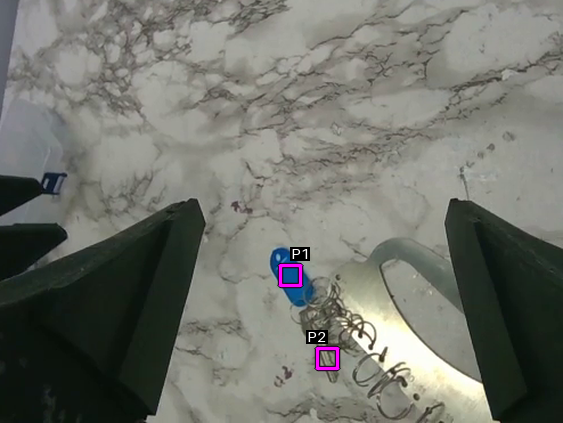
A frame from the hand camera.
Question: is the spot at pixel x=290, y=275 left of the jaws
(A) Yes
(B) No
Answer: A

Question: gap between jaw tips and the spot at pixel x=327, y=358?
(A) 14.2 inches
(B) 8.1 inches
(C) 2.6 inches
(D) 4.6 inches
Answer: B

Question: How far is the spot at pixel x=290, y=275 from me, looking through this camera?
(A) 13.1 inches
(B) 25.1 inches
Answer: A

